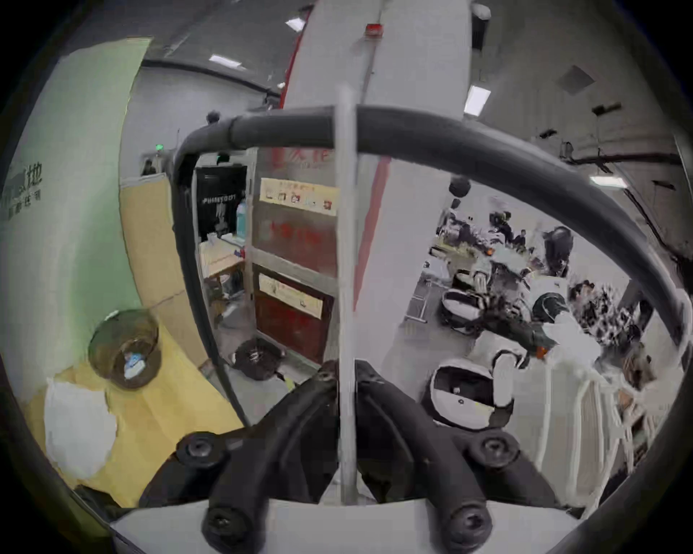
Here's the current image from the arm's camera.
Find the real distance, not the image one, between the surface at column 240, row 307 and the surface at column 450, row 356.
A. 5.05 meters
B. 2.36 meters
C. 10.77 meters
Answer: B
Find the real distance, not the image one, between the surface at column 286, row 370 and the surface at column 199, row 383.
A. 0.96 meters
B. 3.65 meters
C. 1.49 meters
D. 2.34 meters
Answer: A
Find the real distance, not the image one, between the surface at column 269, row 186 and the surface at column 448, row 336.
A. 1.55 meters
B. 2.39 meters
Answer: B
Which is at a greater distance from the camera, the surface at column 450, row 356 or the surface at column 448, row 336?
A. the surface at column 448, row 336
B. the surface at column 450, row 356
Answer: A
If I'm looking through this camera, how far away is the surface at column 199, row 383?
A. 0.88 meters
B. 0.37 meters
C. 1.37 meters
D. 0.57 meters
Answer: D
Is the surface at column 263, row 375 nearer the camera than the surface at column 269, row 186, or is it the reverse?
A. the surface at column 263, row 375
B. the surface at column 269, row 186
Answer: B
